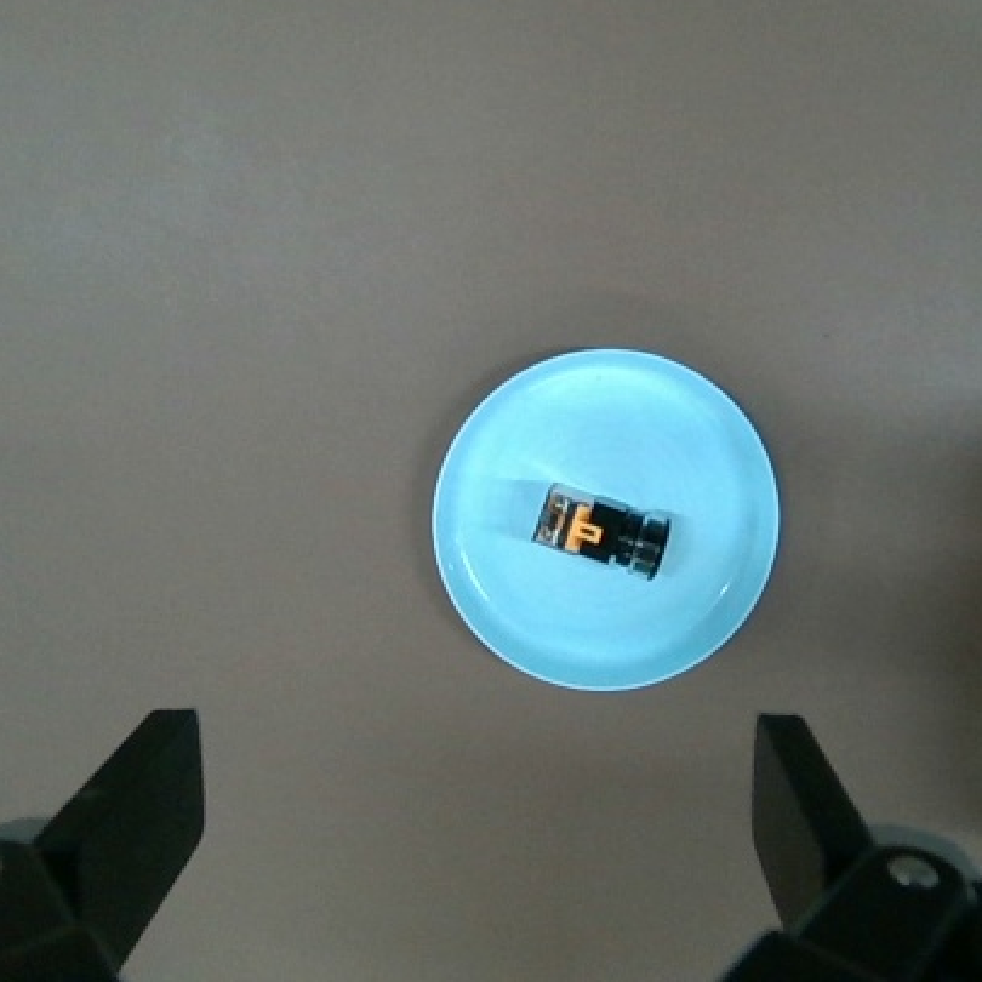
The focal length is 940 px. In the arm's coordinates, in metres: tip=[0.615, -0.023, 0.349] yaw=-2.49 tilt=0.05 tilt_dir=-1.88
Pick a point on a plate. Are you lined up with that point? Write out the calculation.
Plate: pixel (634, 430)
Spot straight below the gripper: (490, 488)
Error right in the image ≈ 0.079 m
Error up in the image ≈ 0.031 m
Image right, in the arm's axes = (cos(yaw), sin(yaw)) = (cos(-2.49), sin(-2.49)) = (-0.795, -0.606)
Image up, in the arm's axes = (-sin(yaw), cos(yaw)) = (0.606, -0.795)
Move = error right × image right + error up × image up = 0.079 × (-0.795, -0.606) + 0.031 × (0.606, -0.795) = (-0.044, -0.073) m
Target = tip + move = (0.615, -0.023) + (-0.044, -0.073) = (0.571, -0.096) m
Length of the move = √((-0.044)² + (-0.073)²) = 0.085 m
Lined up (within 0.02 m)? 0.085 ≥ 0.02, so no
